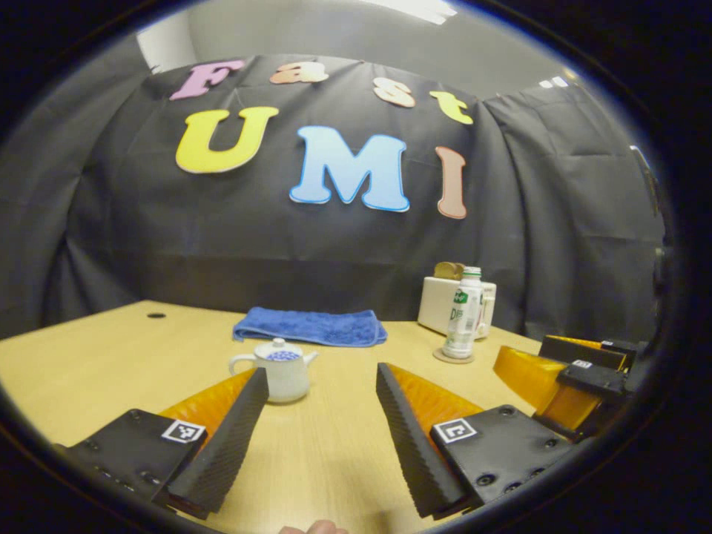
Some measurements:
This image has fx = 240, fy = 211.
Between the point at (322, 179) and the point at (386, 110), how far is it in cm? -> 45.6 centimetres.
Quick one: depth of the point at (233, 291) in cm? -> 60.7 centimetres.
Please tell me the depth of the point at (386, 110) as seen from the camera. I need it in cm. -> 72.4 centimetres.
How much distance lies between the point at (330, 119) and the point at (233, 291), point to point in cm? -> 72.4 centimetres.
